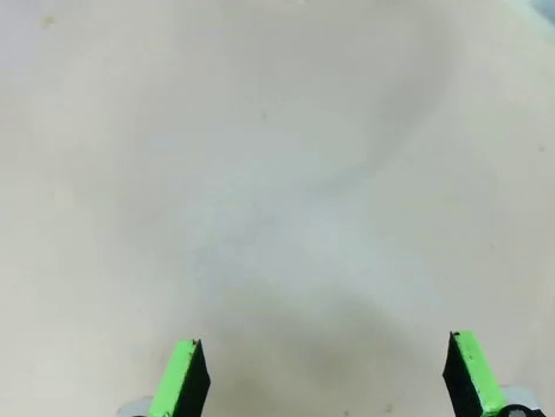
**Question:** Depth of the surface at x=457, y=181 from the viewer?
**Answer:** About 26.1 centimetres

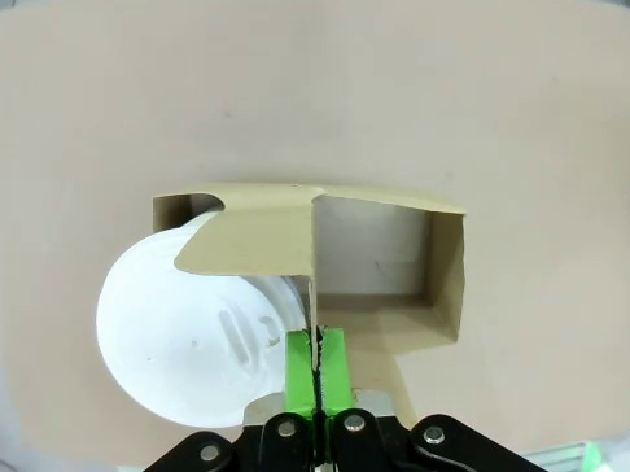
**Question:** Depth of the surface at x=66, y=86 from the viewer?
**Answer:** About 48.8 centimetres

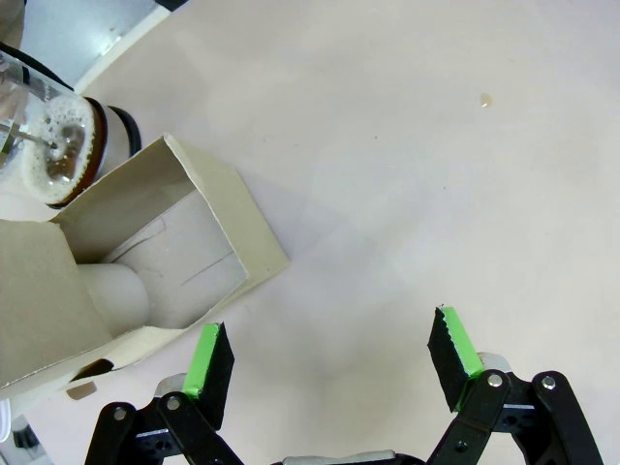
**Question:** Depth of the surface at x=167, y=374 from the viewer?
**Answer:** About 25.3 centimetres

